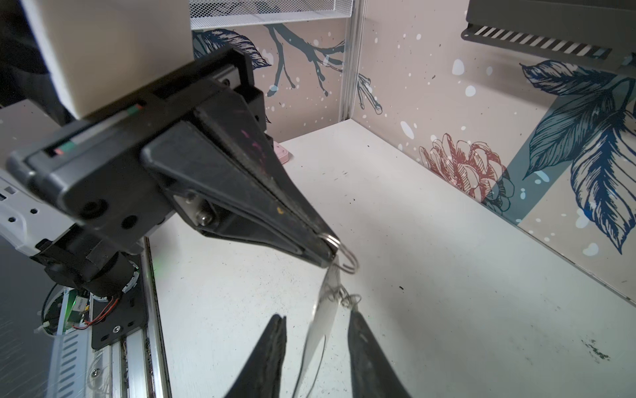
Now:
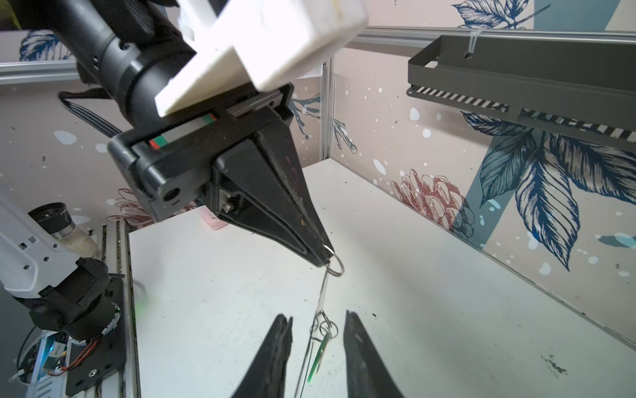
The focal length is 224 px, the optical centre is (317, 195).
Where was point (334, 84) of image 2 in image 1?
[362, 30]
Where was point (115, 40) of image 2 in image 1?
out of view
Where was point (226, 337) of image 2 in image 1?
[247, 301]
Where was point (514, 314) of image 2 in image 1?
[552, 296]
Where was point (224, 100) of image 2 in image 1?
moved
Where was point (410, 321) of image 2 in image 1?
[439, 296]
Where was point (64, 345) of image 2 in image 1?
[86, 300]
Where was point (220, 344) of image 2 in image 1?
[242, 308]
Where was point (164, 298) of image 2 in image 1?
[182, 258]
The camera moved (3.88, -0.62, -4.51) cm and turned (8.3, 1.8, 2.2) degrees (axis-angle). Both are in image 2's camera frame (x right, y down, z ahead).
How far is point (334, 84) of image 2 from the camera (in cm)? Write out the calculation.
In image 1: (362, 30)
Lens distortion: small, but non-square pixels can throw off triangulation
Depth by eye ≈ 84.1 cm
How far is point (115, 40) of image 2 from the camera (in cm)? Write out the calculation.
In image 1: out of view, so can't triangulate
Depth by eye ≈ 12.2 cm
